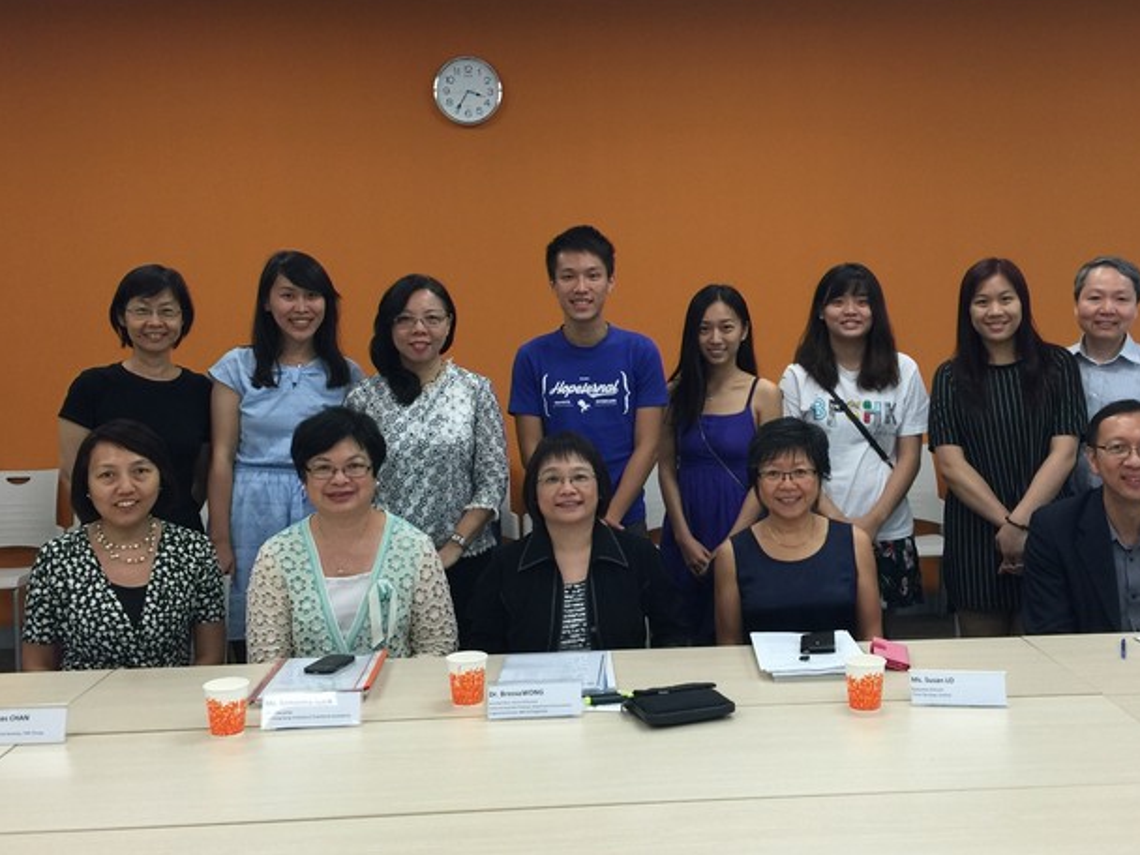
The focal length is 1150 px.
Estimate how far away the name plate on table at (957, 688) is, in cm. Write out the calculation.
Opposite edges: (909, 688), (1007, 689)
True span ≈ 18.3 cm
Apparent span = sqrt((1007 - 909)^2 + (689 - 688)^2) = 98 px
Depth = focal length * true span / apparent span = 1150 * 18.3 / 98 = 214.7 cm
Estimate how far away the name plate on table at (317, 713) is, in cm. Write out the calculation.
Opposite edges: (260, 712), (362, 707)
True span ≈ 18.5 cm
Apparent span = sqrt((362 - 260)^2 + (712 - 707)^2) = 102 px
Depth = focal length * true span / apparent span = 1150 * 18.5 / 102 = 208.6 cm
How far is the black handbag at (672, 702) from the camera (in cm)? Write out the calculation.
Opposite edges: (627, 713), (730, 699)
True span ≈ 19.1 cm
Apparent span = sqrt((730 - 627)^2 + (713 - 699)^2) = 104 px
Depth = focal length * true span / apparent span = 1150 * 19.1 / 104 = 211.2 cm
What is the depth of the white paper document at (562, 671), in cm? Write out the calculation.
Opposite edges: (498, 671), (614, 671)
True span ≈ 23.9 cm
Apparent span = 614 - 498 = 116 px
Depth = focal length * true span / apparent span = 1150 * 23.9 / 116 = 236.9 cm
